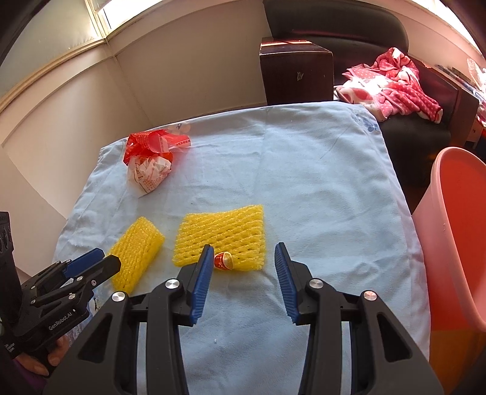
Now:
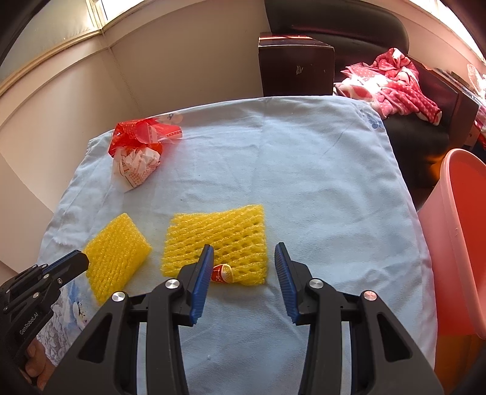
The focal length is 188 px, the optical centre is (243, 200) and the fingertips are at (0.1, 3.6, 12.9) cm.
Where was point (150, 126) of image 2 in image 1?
[161, 137]
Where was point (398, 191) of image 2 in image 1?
[388, 191]
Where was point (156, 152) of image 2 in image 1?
[167, 161]
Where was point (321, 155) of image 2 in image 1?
[317, 160]
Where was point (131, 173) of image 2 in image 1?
[144, 180]
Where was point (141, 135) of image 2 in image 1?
[153, 145]
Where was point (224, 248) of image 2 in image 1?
[227, 239]
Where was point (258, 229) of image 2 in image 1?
[257, 223]
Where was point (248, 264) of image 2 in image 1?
[246, 251]
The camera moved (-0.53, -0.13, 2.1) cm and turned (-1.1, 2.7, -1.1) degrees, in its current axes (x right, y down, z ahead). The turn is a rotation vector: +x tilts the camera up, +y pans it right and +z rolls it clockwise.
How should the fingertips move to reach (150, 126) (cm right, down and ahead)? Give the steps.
Same point in image 1: (161, 137)
Lens distortion: too large to triangulate
Depth ≈ 18.5 cm
Right of the camera ≈ -10.8 cm
Down from the camera ≈ -8.5 cm
From the fingertips = (right, down, depth) - fingertips = (-10.8, -8.5, 18.5) - (0.1, 3.6, 12.9) = (-10.9, -12.1, 5.6) cm
Is that point where the fingertips would close? no
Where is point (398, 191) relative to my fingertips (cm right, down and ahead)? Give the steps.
Same point in image 1: (388, 191)
Lens distortion: too large to triangulate
Depth ≈ 12.4 cm
Right of the camera ≈ 13.7 cm
Down from the camera ≈ -0.7 cm
From the fingertips = (right, down, depth) - fingertips = (13.7, -0.7, 12.4) - (0.1, 3.6, 12.9) = (13.6, -4.3, -0.5) cm
Is that point where the fingertips would close? no
